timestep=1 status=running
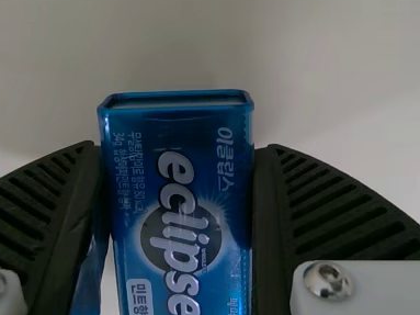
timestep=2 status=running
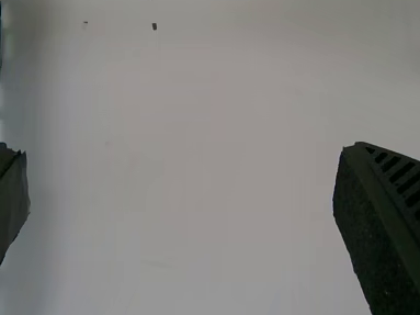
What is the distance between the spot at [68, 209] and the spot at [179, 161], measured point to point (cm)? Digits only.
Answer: 9.5
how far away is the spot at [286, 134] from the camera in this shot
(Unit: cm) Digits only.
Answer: 36.0
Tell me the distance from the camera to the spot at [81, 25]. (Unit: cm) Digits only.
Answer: 35.6
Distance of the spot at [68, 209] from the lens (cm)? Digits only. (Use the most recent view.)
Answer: 34.1
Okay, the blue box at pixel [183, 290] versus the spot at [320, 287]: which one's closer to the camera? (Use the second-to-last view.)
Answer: spot at [320, 287]
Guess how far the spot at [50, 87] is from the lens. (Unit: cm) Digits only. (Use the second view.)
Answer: 34.9
